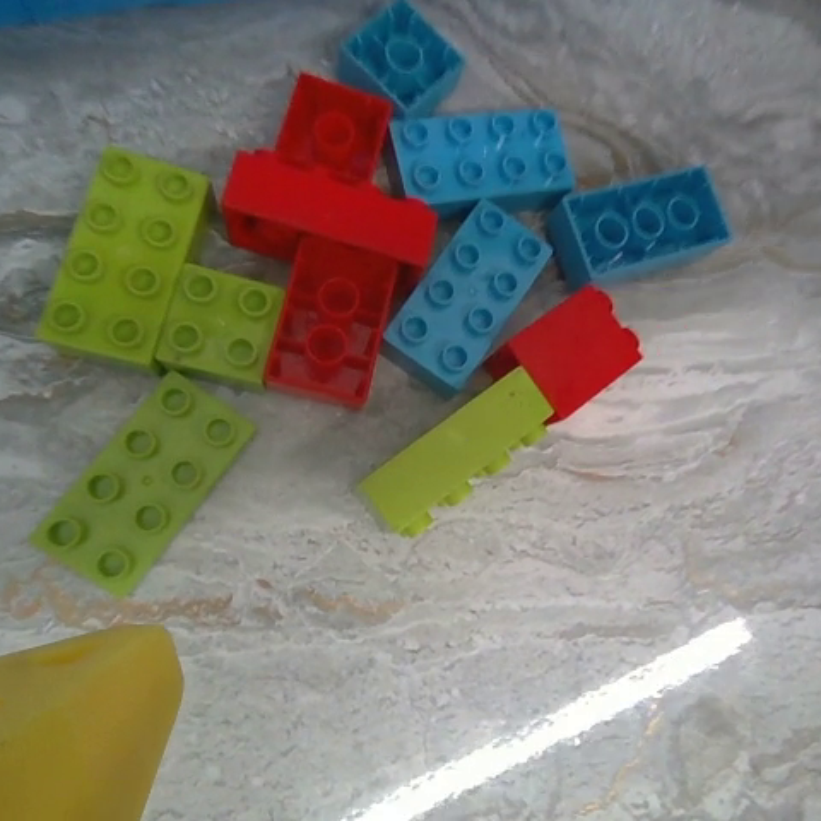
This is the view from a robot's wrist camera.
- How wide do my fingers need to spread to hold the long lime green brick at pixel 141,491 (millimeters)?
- 33 millimeters
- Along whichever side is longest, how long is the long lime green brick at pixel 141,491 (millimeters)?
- 63 millimeters
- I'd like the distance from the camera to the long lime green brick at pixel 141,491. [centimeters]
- 20.0 centimeters
